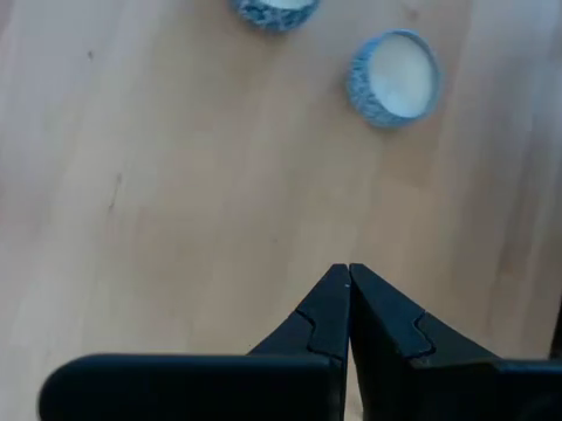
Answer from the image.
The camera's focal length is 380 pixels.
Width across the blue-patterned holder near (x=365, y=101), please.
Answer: It's about 6.7 cm across.
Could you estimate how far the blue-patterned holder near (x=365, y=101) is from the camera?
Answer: Somewhere near 24.9 cm.
